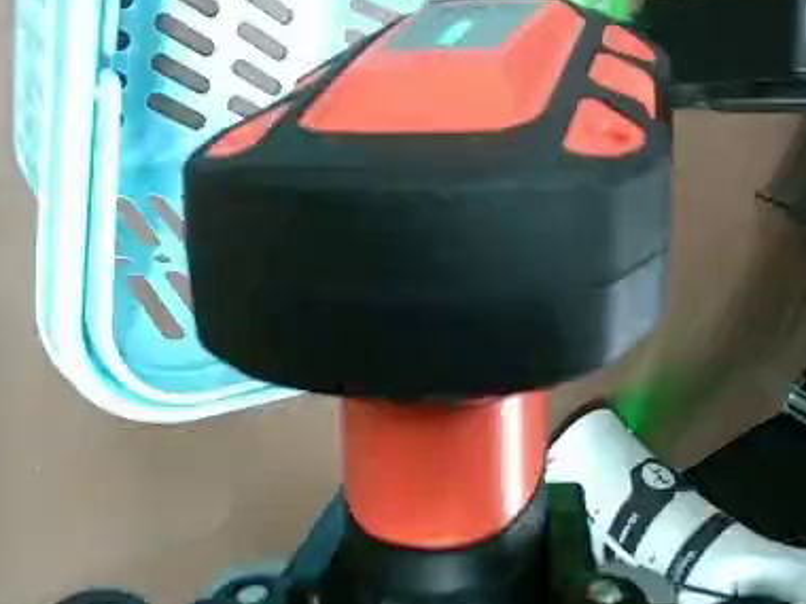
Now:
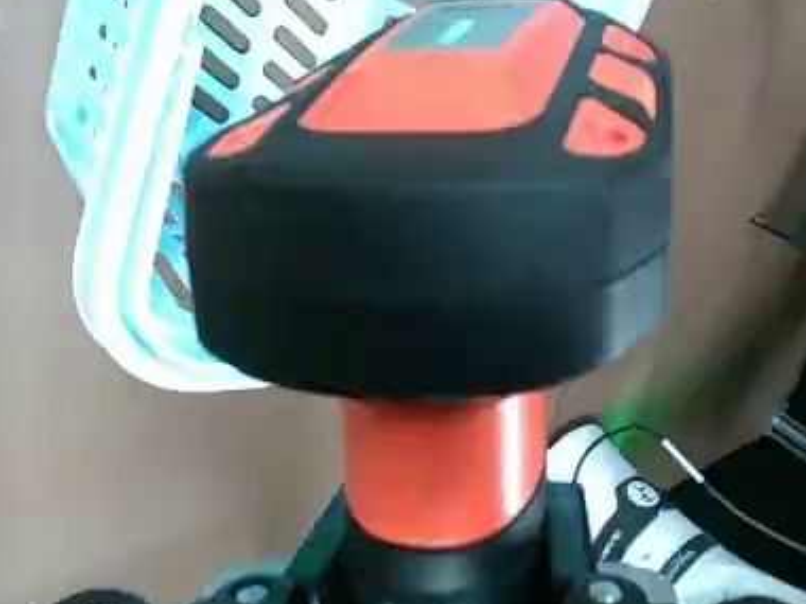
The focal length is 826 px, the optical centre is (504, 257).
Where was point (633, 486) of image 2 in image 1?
[647, 468]
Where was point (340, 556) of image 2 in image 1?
on the gripper
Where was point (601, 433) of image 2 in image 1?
[612, 416]
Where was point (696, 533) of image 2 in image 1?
[714, 513]
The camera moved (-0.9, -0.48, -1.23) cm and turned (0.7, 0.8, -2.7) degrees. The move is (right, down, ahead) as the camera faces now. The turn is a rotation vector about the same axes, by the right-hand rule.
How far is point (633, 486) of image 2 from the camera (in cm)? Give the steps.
Match in image 1: (647, 468)
Lens distortion: small
Without the rotation = (647, 468) rotated by (-0.7, -0.8, 2.7) degrees = (625, 485)
Shift in x = 625 − 633 = -8 px, too small to triangulate
Estimated depth ≈ 92.7 cm
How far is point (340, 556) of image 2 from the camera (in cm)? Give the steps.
Match in image 1: it moves with the camera, so can't triangulate
Estimated depth ≈ 12.0 cm
